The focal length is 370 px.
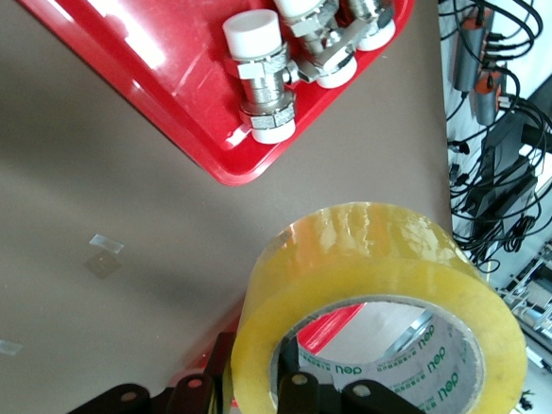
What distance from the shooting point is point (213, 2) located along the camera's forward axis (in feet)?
0.899

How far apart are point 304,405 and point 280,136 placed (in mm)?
263

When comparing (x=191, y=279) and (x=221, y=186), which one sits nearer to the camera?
(x=221, y=186)

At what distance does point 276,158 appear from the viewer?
1.222 feet

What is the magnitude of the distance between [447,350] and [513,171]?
2.866ft

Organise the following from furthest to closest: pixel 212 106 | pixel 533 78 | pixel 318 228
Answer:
pixel 533 78 > pixel 212 106 > pixel 318 228

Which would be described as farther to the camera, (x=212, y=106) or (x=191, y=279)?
(x=191, y=279)

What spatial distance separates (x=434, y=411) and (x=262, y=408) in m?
0.074

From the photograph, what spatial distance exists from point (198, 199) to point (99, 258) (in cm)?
10.8

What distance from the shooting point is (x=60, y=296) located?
343 mm

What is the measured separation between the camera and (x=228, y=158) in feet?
1.158

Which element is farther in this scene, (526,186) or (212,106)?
(526,186)

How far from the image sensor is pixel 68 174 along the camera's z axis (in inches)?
11.22

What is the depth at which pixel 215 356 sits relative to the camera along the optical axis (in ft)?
0.448

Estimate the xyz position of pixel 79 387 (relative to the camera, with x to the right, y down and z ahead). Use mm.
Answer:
(-232, 213, 428)

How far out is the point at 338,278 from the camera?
4.76 inches

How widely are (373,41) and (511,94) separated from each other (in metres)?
0.479

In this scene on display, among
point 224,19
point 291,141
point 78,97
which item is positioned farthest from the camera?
point 291,141

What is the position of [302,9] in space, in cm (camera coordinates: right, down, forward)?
(2.1, -15.0, 27.9)

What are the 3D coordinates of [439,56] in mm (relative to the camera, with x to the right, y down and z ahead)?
(214, -197, 478)

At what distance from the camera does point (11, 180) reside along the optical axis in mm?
263

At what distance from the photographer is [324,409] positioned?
4.23 inches

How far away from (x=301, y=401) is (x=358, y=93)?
0.385 meters
